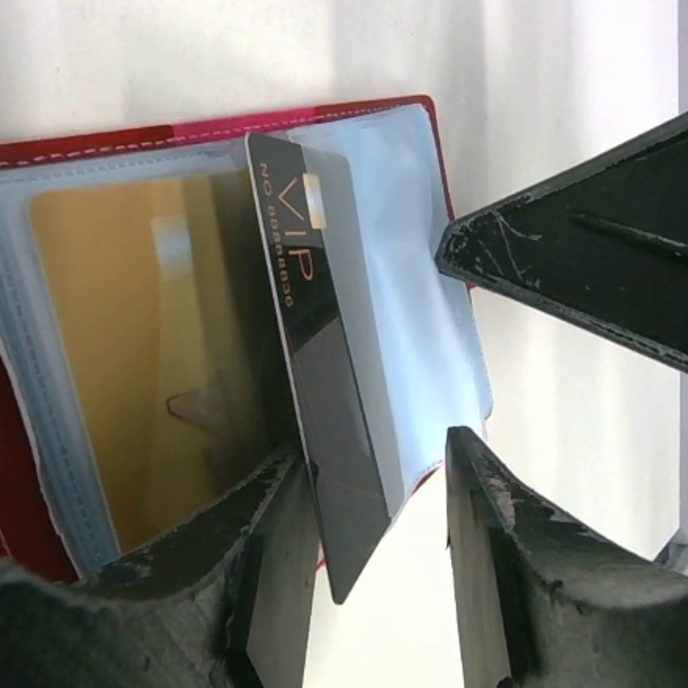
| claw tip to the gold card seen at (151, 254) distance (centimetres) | 6.4 |
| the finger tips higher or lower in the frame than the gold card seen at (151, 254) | lower |
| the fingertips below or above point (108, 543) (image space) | above |
